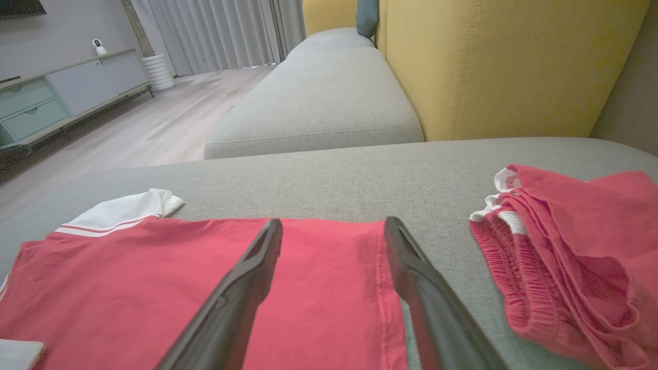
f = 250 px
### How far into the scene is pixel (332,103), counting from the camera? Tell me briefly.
Pixel (332,103) has a depth from the camera of 65.5 cm.

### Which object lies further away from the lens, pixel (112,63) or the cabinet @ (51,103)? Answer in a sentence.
Of pixel (112,63) and the cabinet @ (51,103), the camera is farther from pixel (112,63).

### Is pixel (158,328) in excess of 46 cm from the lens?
No

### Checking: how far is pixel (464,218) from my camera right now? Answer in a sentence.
Relative to the camera, pixel (464,218) sits at a depth of 25.3 cm.

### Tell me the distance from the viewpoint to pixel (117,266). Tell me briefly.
Pixel (117,266) sits 25.9 cm from the camera.

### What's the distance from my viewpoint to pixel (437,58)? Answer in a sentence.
From where the picture was taken, pixel (437,58) is about 51.4 cm away.

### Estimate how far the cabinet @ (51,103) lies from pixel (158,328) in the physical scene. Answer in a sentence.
Measured point to point, pixel (158,328) and the cabinet @ (51,103) are 260.4 cm apart.

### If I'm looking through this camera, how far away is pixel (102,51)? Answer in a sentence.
The distance from the camera to pixel (102,51) comes out to 241.1 cm.

